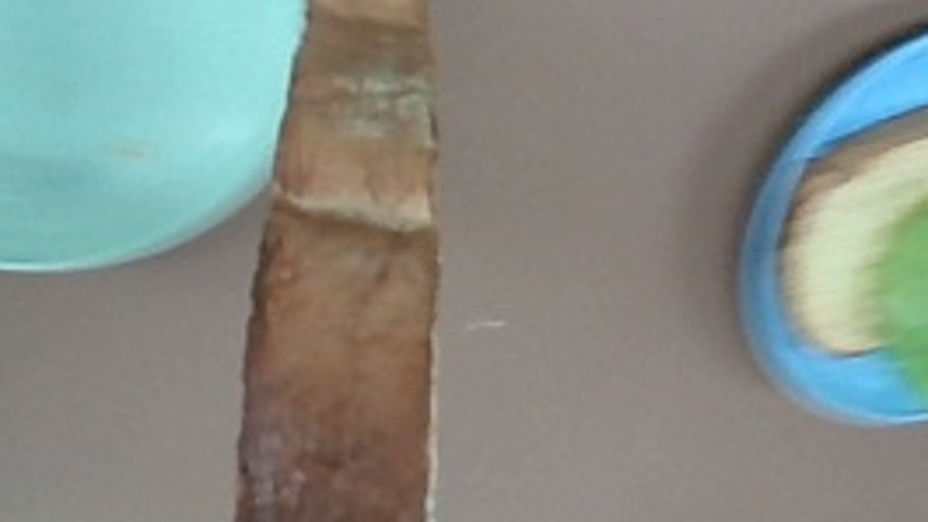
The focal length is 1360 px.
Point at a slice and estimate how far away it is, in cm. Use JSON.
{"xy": [341, 338], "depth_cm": 13.4}
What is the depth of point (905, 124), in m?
0.57
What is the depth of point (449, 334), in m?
0.57
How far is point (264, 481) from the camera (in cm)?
13.2
